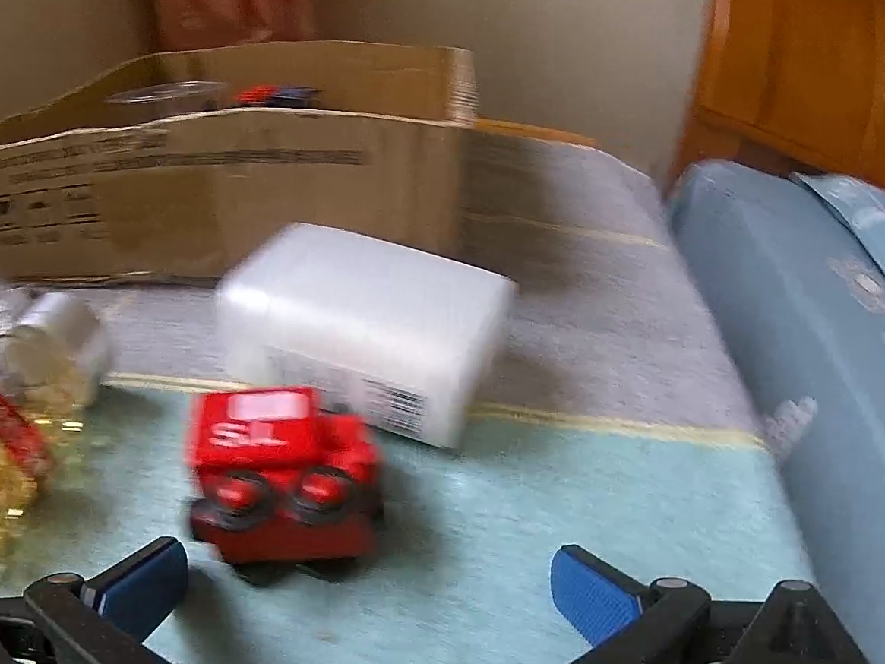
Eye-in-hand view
If the arm reached for the image centre instead of the red toy train, which way would it be off from the red toy train, right or left?
(A) left (B) right
B
Is the strip of image to the left of the red toy train wider than the strip to its right?
(A) yes (B) no
B
